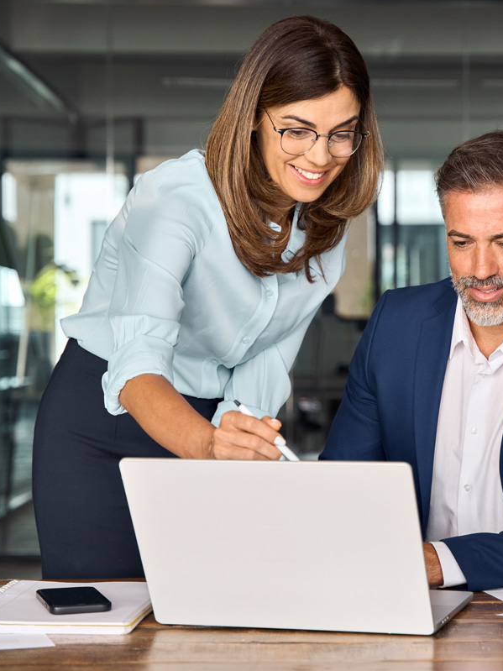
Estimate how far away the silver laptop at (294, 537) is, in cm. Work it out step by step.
Opposite edges: (148, 590), (470, 592)
True size: about 35.5 cm
Apparent size = sqrt((470 - 148)^2 + (592 - 590)^2) = 322 px
Focal length: about 960 px
Distance from the camera = focal length * true size / apparent size = 960 * 35.5 / 322 = 105.8 cm
